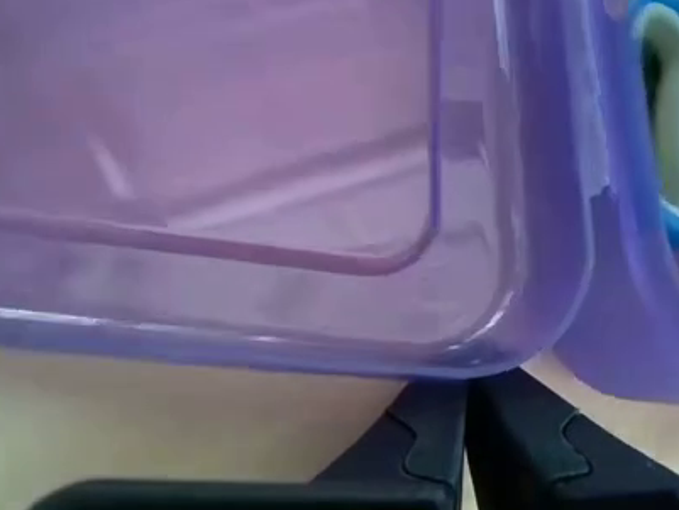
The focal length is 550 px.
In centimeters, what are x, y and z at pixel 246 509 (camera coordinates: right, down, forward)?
(-0.6, 1.6, 3.5)

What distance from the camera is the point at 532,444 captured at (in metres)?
0.062

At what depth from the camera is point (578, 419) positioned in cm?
6.8

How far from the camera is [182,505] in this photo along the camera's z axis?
36mm

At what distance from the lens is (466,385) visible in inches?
3.28

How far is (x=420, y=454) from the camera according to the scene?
0.061 meters

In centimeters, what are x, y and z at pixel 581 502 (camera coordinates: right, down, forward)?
(2.1, 2.2, 4.6)

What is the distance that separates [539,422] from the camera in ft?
0.221

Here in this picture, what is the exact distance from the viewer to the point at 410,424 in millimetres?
68

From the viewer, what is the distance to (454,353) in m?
0.094

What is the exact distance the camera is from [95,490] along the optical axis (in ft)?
0.120
